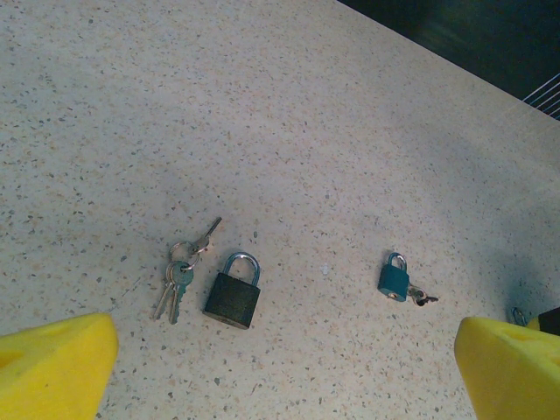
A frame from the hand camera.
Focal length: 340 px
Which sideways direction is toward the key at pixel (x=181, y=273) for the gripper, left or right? left
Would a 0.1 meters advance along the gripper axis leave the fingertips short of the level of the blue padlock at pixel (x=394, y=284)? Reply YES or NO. YES
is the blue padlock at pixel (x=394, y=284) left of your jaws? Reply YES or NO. NO
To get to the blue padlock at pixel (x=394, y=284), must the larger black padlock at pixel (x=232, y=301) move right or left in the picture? right
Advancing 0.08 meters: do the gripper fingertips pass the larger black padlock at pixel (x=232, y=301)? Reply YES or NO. NO
